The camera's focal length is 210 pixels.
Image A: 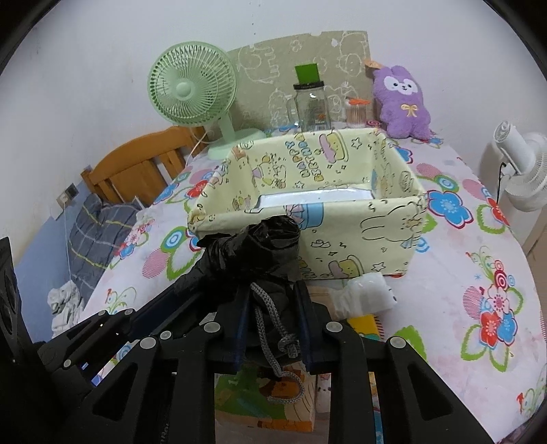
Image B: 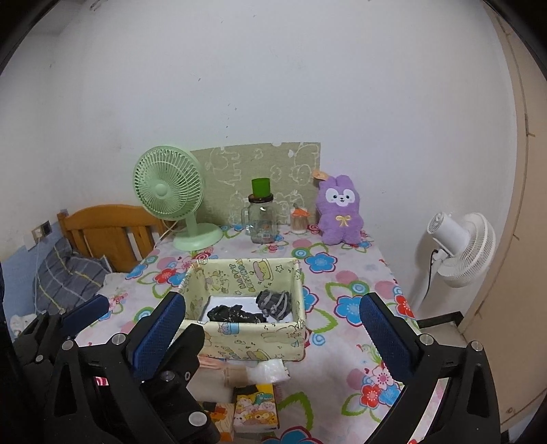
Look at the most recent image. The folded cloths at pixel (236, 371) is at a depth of 240 mm.
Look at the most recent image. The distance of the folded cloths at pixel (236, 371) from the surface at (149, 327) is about 222 mm.
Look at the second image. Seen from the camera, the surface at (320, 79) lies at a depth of 512 mm.
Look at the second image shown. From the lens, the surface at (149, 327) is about 73 mm away.
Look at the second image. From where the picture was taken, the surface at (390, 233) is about 718 mm away.
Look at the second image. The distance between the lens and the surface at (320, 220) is 615 mm.
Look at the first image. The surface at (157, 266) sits 286 mm from the camera.
